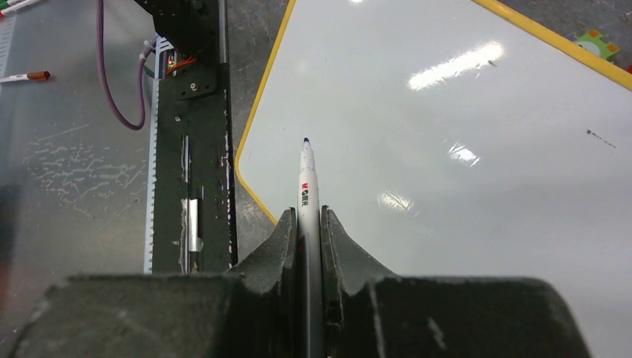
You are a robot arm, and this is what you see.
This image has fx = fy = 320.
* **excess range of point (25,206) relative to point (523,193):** 31.0 cm
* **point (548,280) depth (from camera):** 19.6 cm
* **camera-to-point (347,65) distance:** 25.5 cm
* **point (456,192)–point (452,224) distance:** 2.4 cm
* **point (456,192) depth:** 22.2 cm
